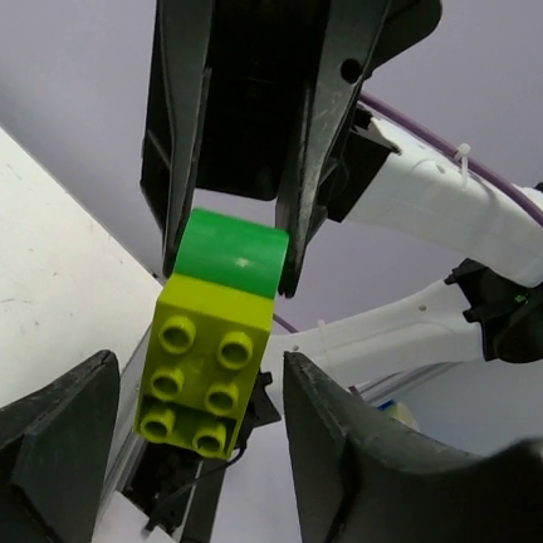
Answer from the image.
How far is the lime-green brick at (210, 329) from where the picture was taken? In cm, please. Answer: Approximately 12.9 cm.
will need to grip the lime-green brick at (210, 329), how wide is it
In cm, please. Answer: Approximately 3.0 cm.
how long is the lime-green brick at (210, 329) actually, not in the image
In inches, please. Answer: Approximately 1.9 in.
